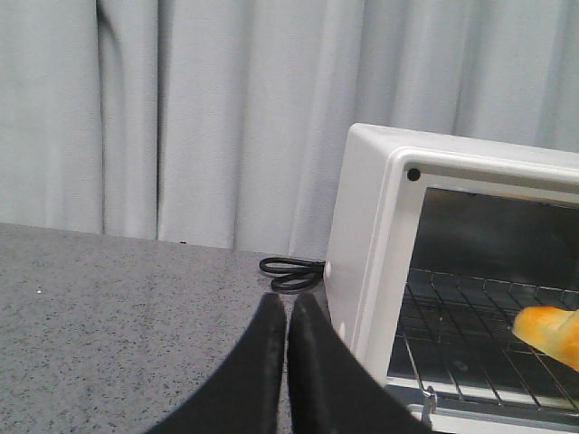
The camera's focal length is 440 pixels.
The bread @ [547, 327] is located 260mm from the end effector's fingertips.
